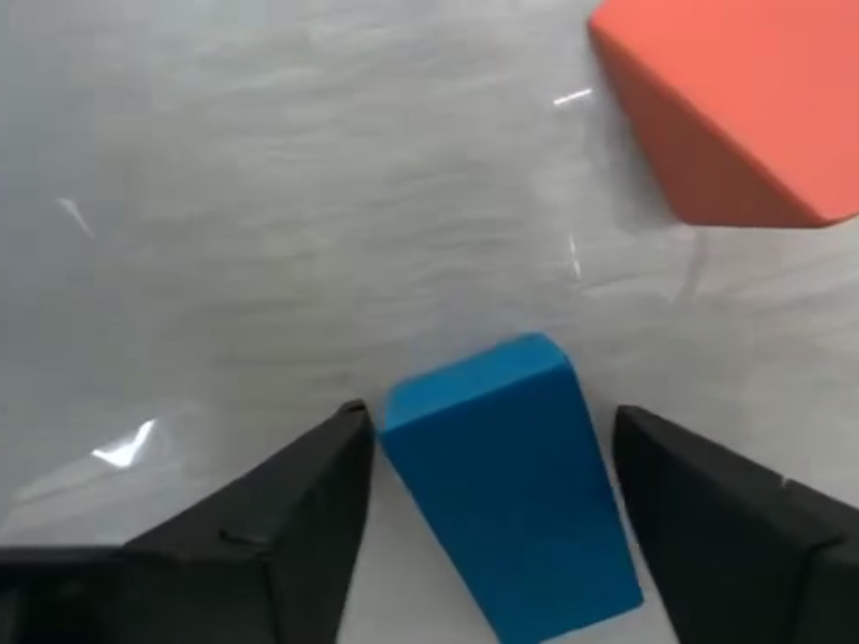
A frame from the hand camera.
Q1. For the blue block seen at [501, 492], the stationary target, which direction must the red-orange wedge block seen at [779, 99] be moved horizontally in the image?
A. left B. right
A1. A. left

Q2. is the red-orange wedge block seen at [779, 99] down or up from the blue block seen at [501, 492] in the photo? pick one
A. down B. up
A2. B. up

